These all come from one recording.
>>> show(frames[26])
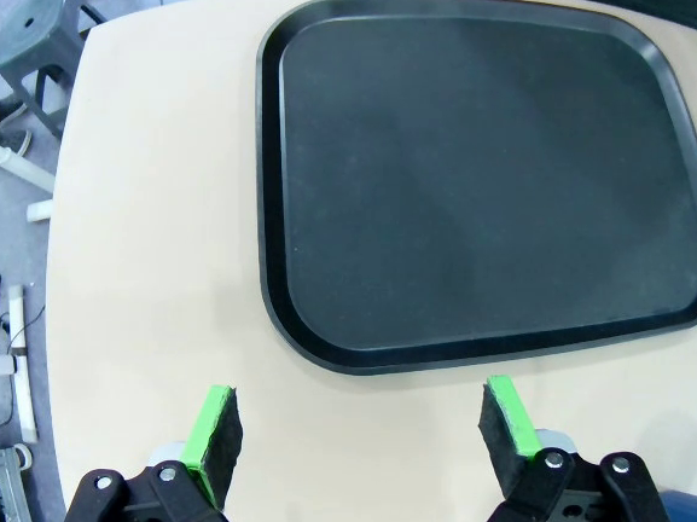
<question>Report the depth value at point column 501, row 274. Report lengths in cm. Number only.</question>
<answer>26.0</answer>
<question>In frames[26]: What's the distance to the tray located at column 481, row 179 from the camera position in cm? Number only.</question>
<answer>27.0</answer>
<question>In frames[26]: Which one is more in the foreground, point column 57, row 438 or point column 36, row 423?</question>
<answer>point column 57, row 438</answer>
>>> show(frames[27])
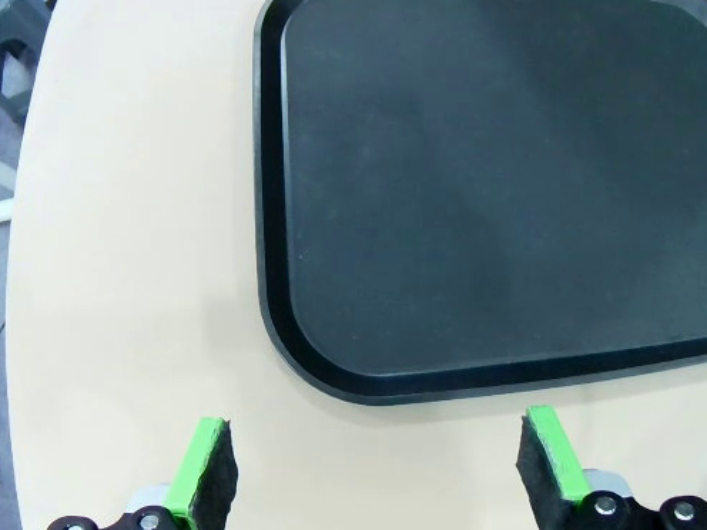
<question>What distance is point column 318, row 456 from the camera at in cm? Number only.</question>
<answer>24.9</answer>
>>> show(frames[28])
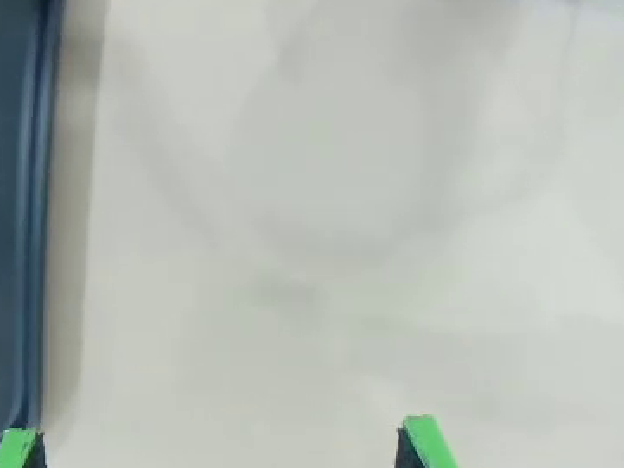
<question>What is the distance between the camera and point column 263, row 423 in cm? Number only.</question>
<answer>24.9</answer>
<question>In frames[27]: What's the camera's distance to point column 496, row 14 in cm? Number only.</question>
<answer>28.9</answer>
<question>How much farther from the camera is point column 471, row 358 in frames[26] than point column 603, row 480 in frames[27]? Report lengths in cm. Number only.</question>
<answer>14.5</answer>
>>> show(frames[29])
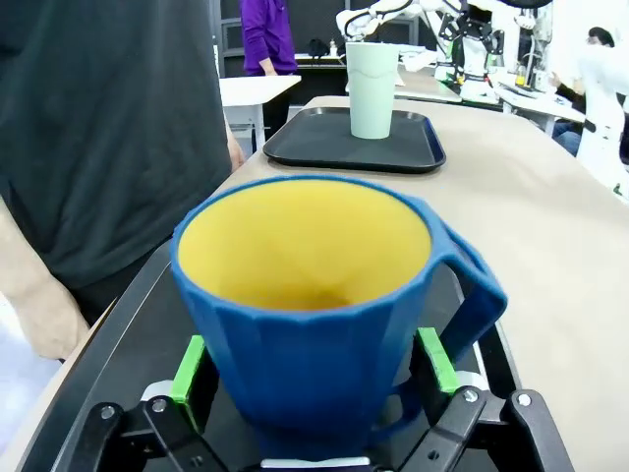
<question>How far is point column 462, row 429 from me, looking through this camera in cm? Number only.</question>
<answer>7.7</answer>
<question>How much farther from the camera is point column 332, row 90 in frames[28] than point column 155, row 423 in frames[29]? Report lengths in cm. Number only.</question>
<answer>14.4</answer>
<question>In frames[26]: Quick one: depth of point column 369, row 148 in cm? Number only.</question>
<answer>27.4</answer>
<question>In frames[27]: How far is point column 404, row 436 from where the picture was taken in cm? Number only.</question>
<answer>25.0</answer>
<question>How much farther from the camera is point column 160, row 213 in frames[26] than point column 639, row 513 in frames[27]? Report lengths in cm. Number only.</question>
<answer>18.5</answer>
